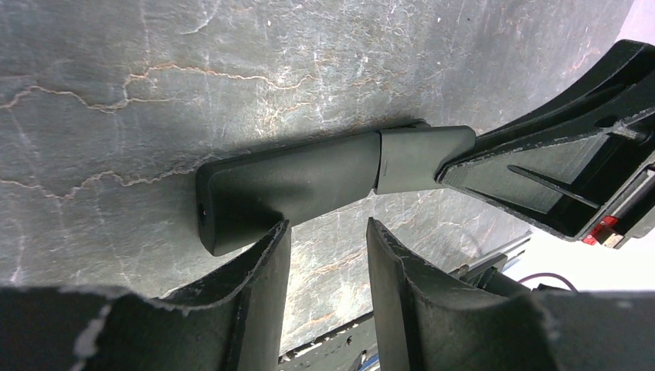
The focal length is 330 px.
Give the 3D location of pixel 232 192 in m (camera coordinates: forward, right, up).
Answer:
(0.123, -0.037, -0.003)

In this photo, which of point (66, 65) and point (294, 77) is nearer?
point (66, 65)

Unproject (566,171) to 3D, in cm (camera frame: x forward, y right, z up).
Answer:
(17.8, 12.7, 0.8)

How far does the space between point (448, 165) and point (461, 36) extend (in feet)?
0.299

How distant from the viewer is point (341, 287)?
0.229 m

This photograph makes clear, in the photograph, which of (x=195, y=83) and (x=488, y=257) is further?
(x=488, y=257)

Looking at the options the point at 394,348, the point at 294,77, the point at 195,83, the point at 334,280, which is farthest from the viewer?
the point at 334,280

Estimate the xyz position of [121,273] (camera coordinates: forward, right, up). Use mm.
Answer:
(117, -75, -31)

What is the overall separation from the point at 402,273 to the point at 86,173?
3.78 inches

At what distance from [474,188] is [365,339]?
0.177 metres

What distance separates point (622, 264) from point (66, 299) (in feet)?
2.762

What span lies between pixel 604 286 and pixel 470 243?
44.8 cm

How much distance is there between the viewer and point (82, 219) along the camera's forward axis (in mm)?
102

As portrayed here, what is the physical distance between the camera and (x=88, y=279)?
110 millimetres

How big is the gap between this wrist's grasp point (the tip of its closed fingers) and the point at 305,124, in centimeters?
4.8

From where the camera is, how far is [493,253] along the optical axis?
20.93 inches

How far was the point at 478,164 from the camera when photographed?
0.595ft

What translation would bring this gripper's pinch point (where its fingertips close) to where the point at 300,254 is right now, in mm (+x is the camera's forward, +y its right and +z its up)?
(35, -15, -19)

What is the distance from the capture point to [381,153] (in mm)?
177

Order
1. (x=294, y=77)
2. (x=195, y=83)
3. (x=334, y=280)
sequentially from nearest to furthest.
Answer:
1. (x=195, y=83)
2. (x=294, y=77)
3. (x=334, y=280)

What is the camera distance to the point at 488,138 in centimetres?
19.1

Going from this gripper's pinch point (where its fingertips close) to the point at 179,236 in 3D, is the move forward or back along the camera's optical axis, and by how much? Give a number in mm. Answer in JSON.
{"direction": "back", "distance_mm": 22}

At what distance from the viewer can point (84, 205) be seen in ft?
0.330

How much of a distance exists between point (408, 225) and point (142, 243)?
0.196m

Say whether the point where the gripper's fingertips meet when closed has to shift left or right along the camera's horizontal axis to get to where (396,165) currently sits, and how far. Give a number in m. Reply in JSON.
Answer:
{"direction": "right", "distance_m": 0.037}

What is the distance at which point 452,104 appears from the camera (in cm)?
24.3

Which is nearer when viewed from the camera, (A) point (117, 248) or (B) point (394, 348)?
(B) point (394, 348)
